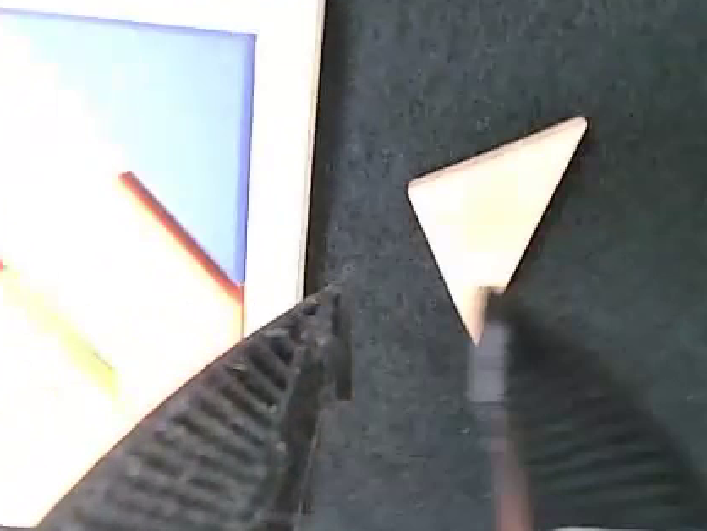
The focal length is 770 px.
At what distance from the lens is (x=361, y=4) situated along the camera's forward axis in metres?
0.137

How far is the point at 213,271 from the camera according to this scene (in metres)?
0.155

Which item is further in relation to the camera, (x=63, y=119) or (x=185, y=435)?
(x=63, y=119)

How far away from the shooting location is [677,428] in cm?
16.5

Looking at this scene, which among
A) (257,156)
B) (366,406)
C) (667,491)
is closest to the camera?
(667,491)

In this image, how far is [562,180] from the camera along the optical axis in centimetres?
14.6

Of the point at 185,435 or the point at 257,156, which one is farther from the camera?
the point at 257,156

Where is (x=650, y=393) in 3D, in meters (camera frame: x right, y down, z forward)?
(0.063, 0.027, 0.163)

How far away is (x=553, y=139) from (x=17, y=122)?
3.94 inches

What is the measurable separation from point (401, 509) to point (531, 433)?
0.090 m

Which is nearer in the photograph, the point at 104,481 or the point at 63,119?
the point at 104,481

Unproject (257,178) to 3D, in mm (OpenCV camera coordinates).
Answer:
(-18, -17, 147)

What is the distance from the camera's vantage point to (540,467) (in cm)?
9.2

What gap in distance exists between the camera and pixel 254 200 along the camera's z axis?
0.487ft

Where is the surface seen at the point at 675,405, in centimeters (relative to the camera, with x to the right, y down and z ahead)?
(6.9, 3.0, 16.3)

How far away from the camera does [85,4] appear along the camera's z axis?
0.137 m

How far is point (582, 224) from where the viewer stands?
0.490 feet

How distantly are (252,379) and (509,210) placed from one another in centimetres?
6.2

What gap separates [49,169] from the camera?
0.150 meters

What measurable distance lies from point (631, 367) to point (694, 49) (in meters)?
0.066

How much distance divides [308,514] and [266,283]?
0.197 ft

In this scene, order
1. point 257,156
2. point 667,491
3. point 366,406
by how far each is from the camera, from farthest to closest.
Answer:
point 366,406 → point 257,156 → point 667,491

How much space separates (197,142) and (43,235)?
1.48 inches
